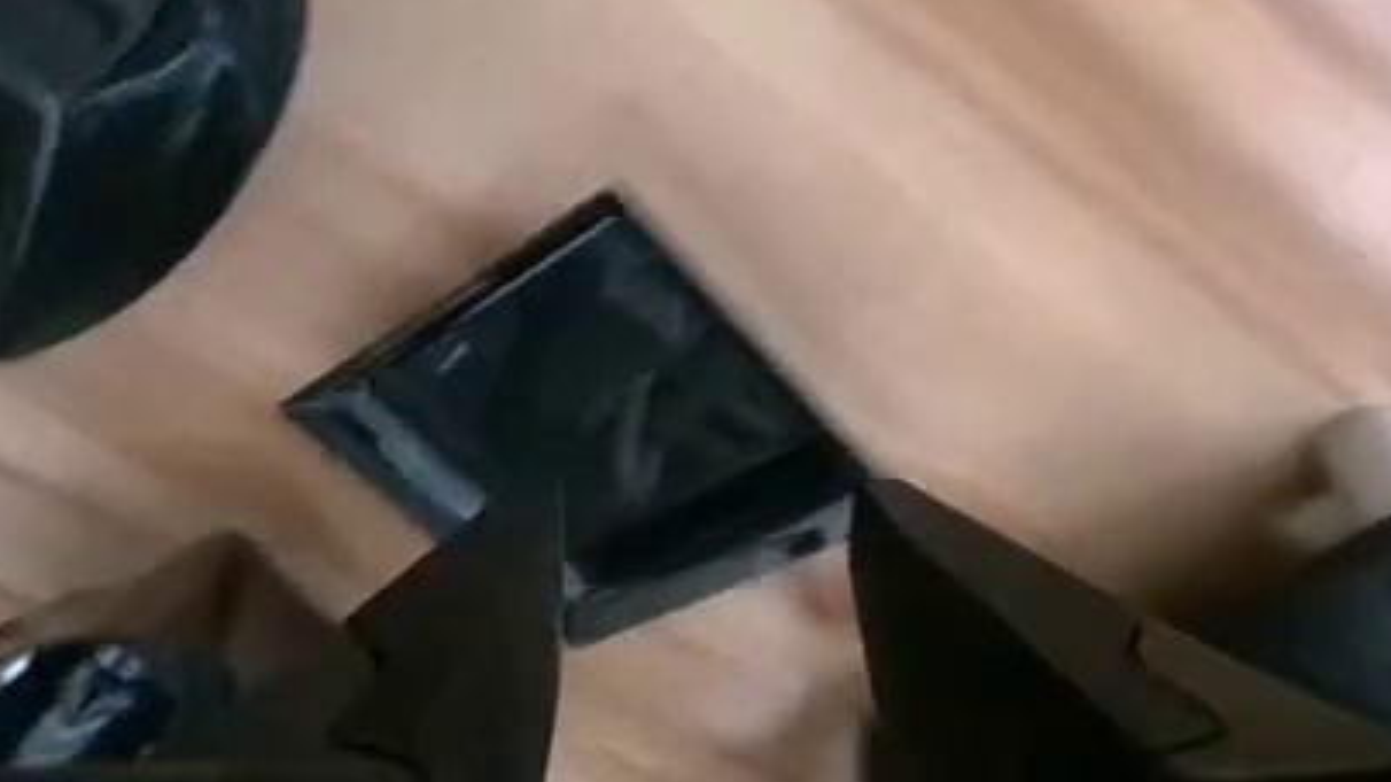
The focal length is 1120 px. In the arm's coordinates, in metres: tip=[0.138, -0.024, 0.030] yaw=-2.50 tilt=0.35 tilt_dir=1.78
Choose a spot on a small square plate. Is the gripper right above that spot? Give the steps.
Small square plate: at (580, 411)
Where the gripper would land: (750, 246)
Error right in the image: about -0.020 m
Error up in the image: about -0.019 m
Image right, in the arm's axes = (cos(yaw), sin(yaw)) = (cos(-2.50), sin(-2.50)) = (-0.801, -0.598)
Image up, in the arm's axes = (-sin(yaw), cos(yaw)) = (0.598, -0.801)
Move = error right * image right + error up * image up = -0.020 * (-0.801, -0.598) + (-0.019) * (0.598, -0.801) = (0.005, 0.027) m
Goal = tip + move = (0.138, -0.024) + (0.005, 0.027) = (0.143, 0.003) m
Distance to move = sqrt(0.005^2 + 0.027^2) = 0.027 m
Lined up (within 0.02 m)? 0.027 >= 0.02, so no
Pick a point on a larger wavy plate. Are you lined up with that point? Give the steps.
Larger wavy plate: at (12, 18)
Where the gripper would land: (750, 246)
Error right in the image: about -0.073 m
Error up in the image: about 0.039 m
Image right, in the arm's axes = (cos(yaw), sin(yaw)) = (cos(-2.50), sin(-2.50)) = (-0.801, -0.598)
Image up, in the arm's axes = (-sin(yaw), cos(yaw)) = (0.598, -0.801)
Move = error right * image right + error up * image up = -0.073 * (-0.801, -0.598) + 0.039 * (0.598, -0.801) = (0.082, 0.012) m
Goal = tip + move = (0.138, -0.024) + (0.082, 0.012) = (0.220, -0.012) m
Distance to move = sqrt(0.082^2 + 0.012^2) = 0.083 m
Lined up (within 0.02 m)? 0.083 >= 0.02, so no
